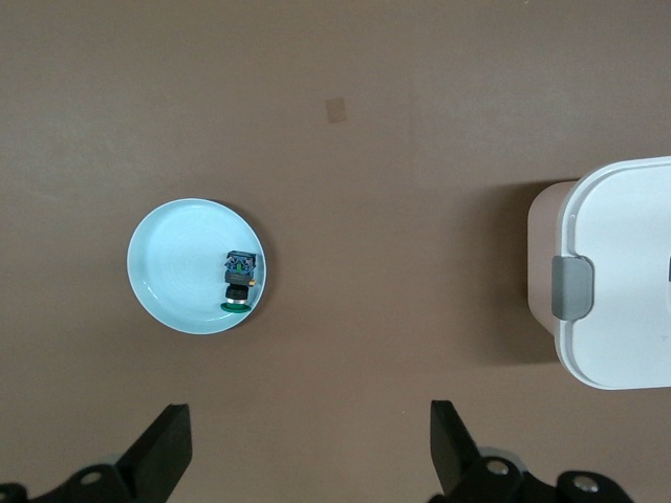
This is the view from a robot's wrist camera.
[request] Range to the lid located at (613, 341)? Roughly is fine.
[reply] Roughly 41 cm from the viewpoint.
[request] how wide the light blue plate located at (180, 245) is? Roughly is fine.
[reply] I'd put it at 18 cm.
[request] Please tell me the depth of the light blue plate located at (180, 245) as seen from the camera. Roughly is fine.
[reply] That's 55 cm.
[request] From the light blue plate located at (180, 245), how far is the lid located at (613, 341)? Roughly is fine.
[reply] Straight line: 52 cm.
